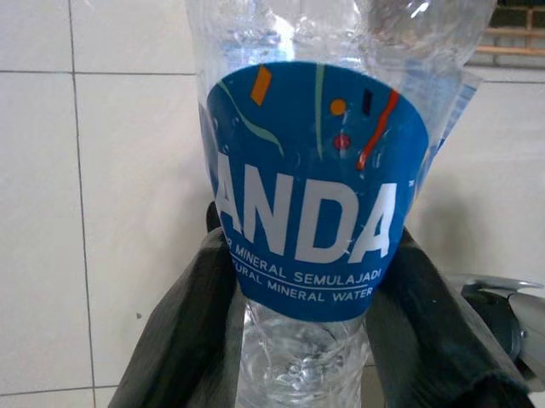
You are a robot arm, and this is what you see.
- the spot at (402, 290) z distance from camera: 6.5 cm
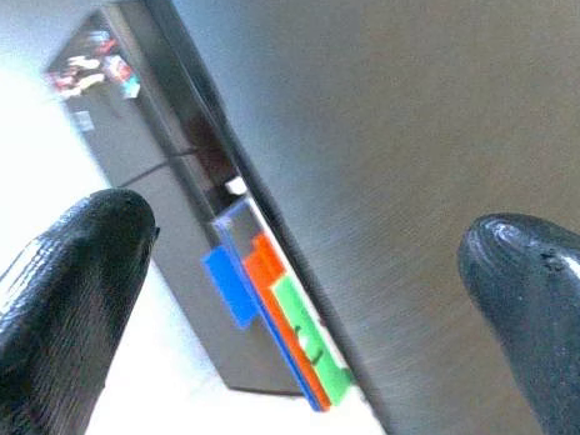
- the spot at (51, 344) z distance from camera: 6.4 cm
